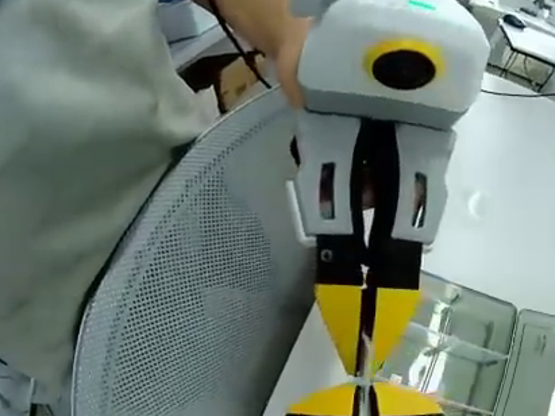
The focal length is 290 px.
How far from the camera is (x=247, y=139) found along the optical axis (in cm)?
26.8

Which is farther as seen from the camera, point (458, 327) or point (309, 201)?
point (458, 327)

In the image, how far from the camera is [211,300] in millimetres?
251

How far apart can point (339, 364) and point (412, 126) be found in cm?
22.4

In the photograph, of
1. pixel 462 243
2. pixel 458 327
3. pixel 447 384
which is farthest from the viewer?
pixel 462 243

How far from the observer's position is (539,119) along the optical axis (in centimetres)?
39.5

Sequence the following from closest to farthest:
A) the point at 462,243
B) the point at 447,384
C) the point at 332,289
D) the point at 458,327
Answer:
the point at 332,289
the point at 447,384
the point at 458,327
the point at 462,243

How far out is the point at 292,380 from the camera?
0.24 metres

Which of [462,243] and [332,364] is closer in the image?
[332,364]

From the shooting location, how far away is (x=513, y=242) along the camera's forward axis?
262 millimetres

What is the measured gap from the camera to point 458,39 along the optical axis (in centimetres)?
7.1

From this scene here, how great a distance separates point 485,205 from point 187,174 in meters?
0.35

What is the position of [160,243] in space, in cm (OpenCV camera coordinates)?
(-10.0, 2.5, 22.4)

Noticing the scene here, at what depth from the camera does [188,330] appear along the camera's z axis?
230 millimetres

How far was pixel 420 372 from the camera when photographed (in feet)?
0.69

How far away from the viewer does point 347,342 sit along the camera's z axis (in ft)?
0.38

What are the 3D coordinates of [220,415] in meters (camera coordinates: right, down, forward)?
(-0.070, 0.195, 0.223)

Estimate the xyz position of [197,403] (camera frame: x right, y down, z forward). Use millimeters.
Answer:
(-88, 173, 215)

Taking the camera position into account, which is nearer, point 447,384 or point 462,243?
point 447,384

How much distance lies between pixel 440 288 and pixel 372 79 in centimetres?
21.7

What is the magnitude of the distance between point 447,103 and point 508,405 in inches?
9.79

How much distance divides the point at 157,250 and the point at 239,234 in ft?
0.27

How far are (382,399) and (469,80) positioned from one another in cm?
12.1
